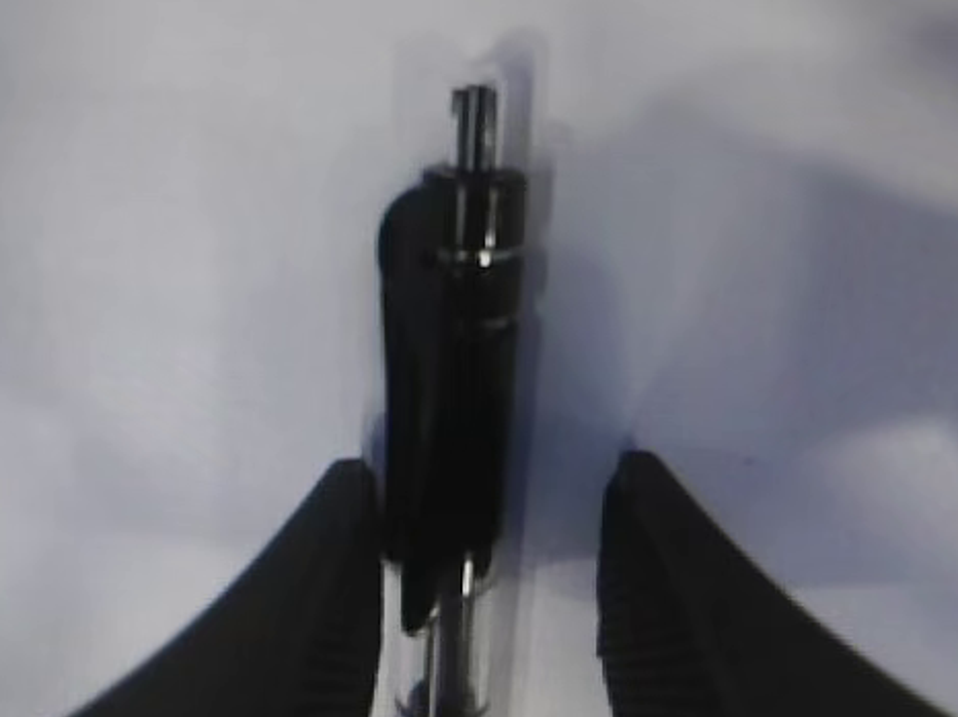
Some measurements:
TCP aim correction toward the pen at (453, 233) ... 0.3 centimeters to the left; 3.4 centimeters up.
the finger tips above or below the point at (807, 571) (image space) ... Above.
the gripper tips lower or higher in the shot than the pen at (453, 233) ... Lower.
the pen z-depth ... 10.4 centimeters.
